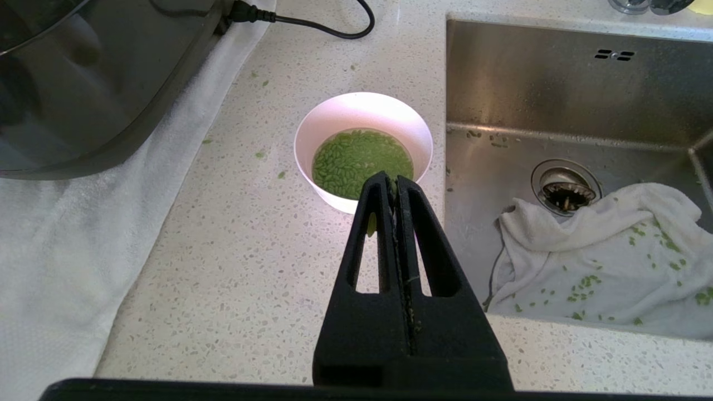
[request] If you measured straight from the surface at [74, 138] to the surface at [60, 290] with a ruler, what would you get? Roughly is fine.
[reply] 5 inches
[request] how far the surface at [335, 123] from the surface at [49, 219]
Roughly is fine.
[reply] 11 inches
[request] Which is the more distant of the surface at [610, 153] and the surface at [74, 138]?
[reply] the surface at [610, 153]
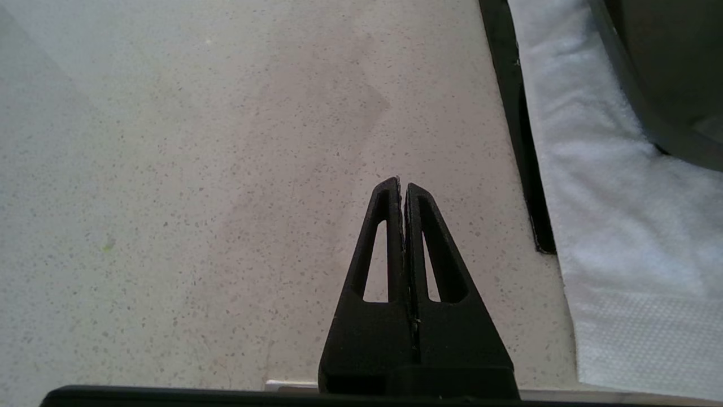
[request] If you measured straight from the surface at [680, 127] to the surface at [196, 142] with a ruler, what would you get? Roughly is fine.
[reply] 15 inches
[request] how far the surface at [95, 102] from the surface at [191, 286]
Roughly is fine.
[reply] 9 inches
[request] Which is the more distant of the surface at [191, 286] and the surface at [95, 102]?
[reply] the surface at [95, 102]
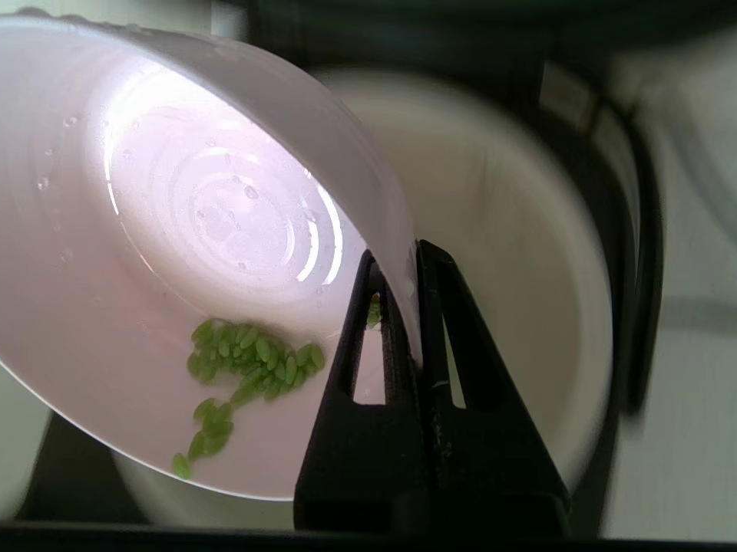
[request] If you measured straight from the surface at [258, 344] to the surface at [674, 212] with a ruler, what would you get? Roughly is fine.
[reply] 14 inches
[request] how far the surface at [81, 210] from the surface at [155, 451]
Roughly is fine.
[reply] 4 inches
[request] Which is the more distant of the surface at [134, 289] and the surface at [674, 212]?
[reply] the surface at [674, 212]
